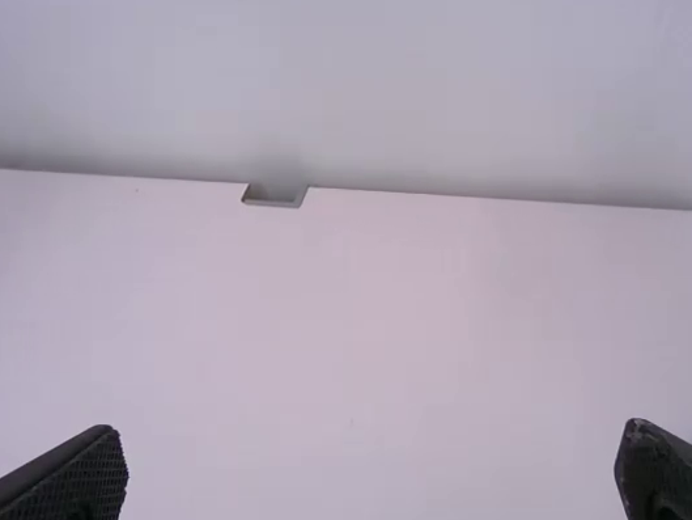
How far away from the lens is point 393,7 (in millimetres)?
394

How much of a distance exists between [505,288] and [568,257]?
65 mm

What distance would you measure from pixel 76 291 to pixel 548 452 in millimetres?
415

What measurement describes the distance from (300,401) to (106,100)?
0.37 m

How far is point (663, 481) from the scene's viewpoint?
0.08 meters

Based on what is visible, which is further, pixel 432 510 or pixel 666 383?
pixel 666 383

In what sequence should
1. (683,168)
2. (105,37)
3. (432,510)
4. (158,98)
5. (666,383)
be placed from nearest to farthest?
(432,510)
(666,383)
(683,168)
(105,37)
(158,98)

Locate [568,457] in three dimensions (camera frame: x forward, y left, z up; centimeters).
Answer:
(32.4, -14.4, -12.8)

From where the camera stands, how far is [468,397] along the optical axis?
0.36 m

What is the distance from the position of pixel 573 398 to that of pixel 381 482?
0.14 m

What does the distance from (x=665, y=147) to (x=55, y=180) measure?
62.4 centimetres

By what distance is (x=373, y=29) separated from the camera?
411 millimetres

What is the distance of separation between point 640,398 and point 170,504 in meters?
0.32

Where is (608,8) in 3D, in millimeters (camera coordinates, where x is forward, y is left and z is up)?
(358, -188, 180)

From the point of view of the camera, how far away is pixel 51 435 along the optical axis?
0.38 meters

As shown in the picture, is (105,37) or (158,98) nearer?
(105,37)

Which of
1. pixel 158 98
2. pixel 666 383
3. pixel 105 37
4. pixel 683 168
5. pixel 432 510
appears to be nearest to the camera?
pixel 432 510

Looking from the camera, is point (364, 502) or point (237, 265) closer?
point (364, 502)

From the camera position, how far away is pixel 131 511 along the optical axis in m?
0.34

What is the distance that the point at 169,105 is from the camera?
51.7 cm

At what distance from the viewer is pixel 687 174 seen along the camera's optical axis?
1.451ft

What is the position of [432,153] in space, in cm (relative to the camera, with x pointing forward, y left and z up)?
(49.0, -8.3, 10.1)

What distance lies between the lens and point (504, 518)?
307 mm
